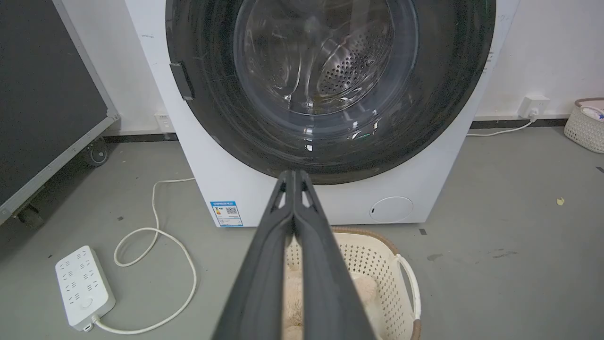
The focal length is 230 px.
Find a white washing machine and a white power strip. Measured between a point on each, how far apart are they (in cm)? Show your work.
White washing machine: pixel (226, 184), depth ≈ 56.2 cm
White power strip: pixel (82, 288), depth ≈ 55.2 cm
Difference across the image ≈ 45.4 cm
Depth difference = 56.2 − 55.2 = 1.0 cm
Straight-line distance = √(difference across the image² + depth difference²) = √(45.4² + 1.0²) = 45.4 cm
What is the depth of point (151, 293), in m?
0.566
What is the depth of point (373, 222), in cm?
65.6
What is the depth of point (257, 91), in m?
0.441
